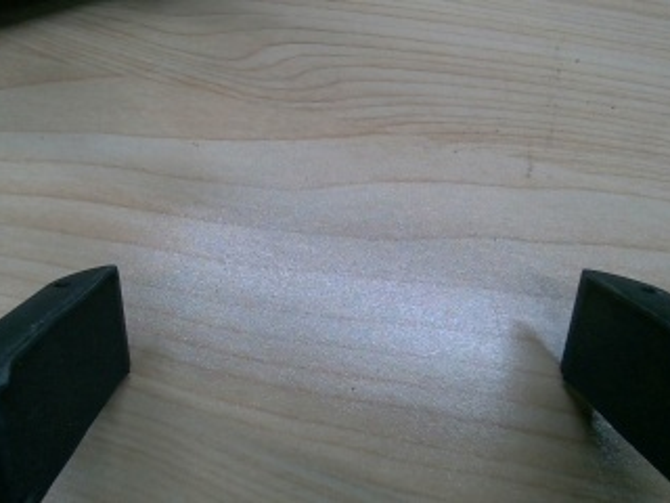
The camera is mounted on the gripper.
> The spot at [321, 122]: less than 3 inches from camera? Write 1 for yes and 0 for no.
0
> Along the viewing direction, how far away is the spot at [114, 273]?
Roughly 3.2 inches
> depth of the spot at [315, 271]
Roughly 4.5 inches
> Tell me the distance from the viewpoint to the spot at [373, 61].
Roughly 5.7 inches
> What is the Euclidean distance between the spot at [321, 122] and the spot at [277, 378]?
Roughly 2.9 inches
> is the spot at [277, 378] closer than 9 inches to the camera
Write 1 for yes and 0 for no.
1
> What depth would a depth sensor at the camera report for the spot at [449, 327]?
Roughly 4.4 inches
